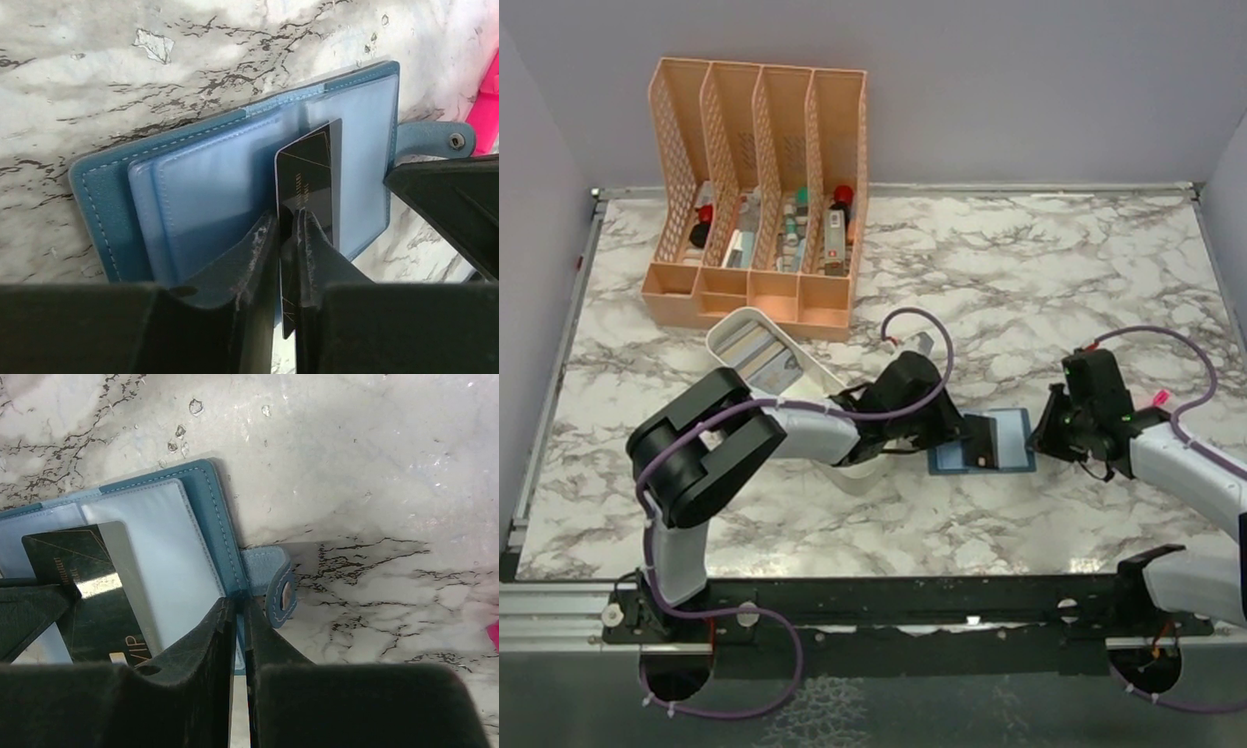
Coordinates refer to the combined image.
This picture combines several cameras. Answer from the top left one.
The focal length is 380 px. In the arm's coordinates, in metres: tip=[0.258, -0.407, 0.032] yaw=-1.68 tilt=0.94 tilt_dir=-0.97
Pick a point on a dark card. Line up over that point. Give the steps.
Dark card: at (310, 170)
Spot straight below the gripper: (260, 206)
Gap right in the picture ≈ 0.014 m
Gap up in the picture ≈ 0.017 m
Picture right, in the arm's axes = (cos(yaw), sin(yaw)) = (cos(-1.68), sin(-1.68)) = (-0.109, -0.994)
Picture up, in the arm's axes = (-sin(yaw), cos(yaw)) = (0.994, -0.109)
Move = gap right × picture right + gap up × picture up = 0.014 × (-0.109, -0.994) + 0.017 × (0.994, -0.109) = (0.015, -0.016) m
New position = tip + move = (0.258, -0.407) + (0.015, -0.016) = (0.273, -0.423) m
Distance to move = √(0.015² + (-0.016)²) = 0.022 m
Already lined up (within 0.02 m)? 0.022 ≥ 0.02, so no
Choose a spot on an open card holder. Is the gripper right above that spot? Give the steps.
Open card holder: at (193, 191)
Spot straight below the gripper: (260, 206)
Gap right in the picture ≈ -0.035 m
Gap up in the picture ≈ 0.020 m
Picture right, in the arm's axes = (cos(yaw), sin(yaw)) = (cos(-1.68), sin(-1.68)) = (-0.109, -0.994)
Picture up, in the arm's axes = (-sin(yaw), cos(yaw)) = (0.994, -0.109)
Move = gap right × picture right + gap up × picture up = -0.035 × (-0.109, -0.994) + 0.020 × (0.994, -0.109) = (0.024, 0.033) m
New position = tip + move = (0.258, -0.407) + (0.024, 0.033) = (0.282, -0.374) m
Distance to move = √(0.024² + 0.033²) = 0.041 m
Lined up (within 0.02 m)? 0.041 ≥ 0.02, so no
